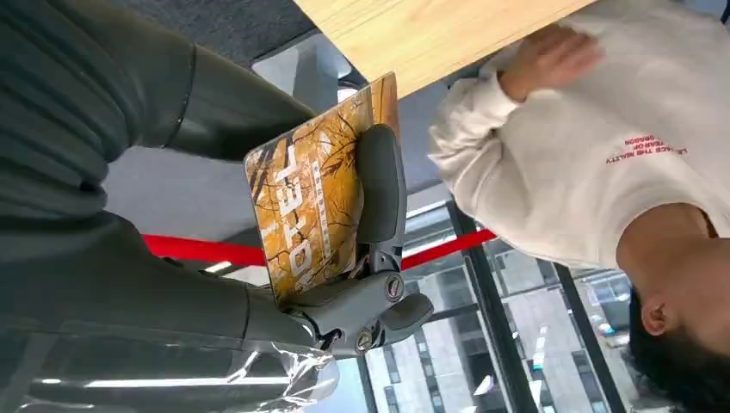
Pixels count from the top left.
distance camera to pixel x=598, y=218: 54.3cm.
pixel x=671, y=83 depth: 53.0cm.
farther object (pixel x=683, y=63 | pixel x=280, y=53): Pixel x=280, y=53.
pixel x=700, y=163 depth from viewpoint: 50.1cm.
